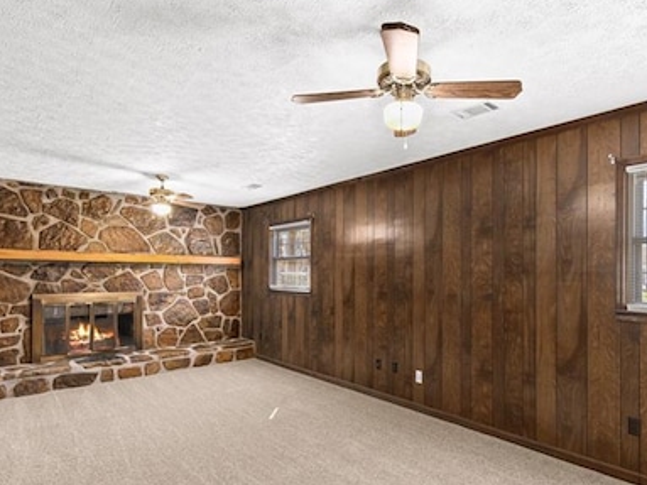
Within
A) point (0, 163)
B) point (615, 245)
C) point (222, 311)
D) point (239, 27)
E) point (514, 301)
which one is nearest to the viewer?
point (239, 27)

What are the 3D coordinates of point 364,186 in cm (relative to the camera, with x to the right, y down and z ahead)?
(47, -59, 493)

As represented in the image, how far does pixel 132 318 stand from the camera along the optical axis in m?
6.25

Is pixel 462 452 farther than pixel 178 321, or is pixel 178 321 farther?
pixel 178 321

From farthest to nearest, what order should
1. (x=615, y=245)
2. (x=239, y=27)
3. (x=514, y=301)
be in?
(x=514, y=301) → (x=615, y=245) → (x=239, y=27)

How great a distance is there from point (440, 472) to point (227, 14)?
9.38 feet

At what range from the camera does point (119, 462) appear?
3096mm

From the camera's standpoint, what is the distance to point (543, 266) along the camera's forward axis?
10.4 feet

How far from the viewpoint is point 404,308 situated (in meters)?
4.33

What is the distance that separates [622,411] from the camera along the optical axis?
2647mm

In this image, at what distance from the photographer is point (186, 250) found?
6669 mm

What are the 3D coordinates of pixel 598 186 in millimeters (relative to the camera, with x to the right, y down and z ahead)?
(1875, -372, 2878)

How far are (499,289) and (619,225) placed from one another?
39.5 inches

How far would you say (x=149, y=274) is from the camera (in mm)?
6354

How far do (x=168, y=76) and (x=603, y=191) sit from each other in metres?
2.79

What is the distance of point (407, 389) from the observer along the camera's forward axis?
4225 mm

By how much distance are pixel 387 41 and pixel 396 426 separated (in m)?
3.08

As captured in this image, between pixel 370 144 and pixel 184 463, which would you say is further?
pixel 370 144

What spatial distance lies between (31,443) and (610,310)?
4.33 metres

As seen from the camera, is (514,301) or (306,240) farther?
(306,240)

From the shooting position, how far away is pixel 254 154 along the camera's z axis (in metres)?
4.06

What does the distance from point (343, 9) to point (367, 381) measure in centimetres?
377

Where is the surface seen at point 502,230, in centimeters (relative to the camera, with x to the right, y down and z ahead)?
(146, -9, 348)
